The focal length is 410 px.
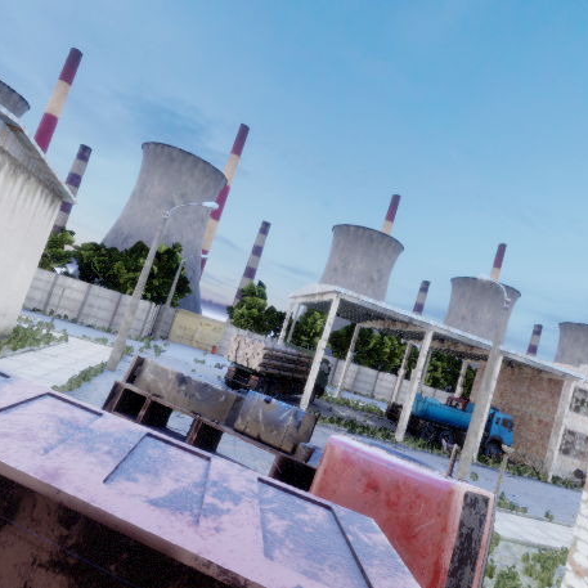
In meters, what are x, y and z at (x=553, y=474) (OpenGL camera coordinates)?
(20.65, -14.34, -30.52)

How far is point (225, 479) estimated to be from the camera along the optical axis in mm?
3189

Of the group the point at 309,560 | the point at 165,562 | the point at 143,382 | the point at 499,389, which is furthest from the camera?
the point at 499,389

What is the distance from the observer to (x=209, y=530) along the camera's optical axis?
7.72 ft

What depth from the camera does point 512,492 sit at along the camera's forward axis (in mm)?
21104

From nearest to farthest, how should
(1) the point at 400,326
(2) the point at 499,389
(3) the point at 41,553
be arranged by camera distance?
1. (3) the point at 41,553
2. (1) the point at 400,326
3. (2) the point at 499,389

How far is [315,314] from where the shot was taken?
56.1 metres

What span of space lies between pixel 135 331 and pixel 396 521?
3885cm

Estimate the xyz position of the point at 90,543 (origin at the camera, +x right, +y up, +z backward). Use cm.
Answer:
(-179, -224, -374)

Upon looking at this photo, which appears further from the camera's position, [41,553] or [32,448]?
[41,553]

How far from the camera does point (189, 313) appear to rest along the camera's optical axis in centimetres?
4957

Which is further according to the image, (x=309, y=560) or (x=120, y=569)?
(x=120, y=569)

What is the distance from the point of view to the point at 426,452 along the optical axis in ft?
83.8

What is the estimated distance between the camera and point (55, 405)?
3.91 meters

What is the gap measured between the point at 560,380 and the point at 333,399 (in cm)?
1881

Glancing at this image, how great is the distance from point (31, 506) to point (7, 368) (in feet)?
50.8

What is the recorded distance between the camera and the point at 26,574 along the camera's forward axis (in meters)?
3.85

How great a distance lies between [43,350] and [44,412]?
2149cm

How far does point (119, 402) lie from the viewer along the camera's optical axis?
9641 mm

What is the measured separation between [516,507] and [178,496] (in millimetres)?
19187

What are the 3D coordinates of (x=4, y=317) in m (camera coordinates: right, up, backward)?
(-14.24, -1.24, -21.62)

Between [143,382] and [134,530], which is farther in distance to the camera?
[143,382]

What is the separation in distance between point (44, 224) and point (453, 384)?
55.8 m
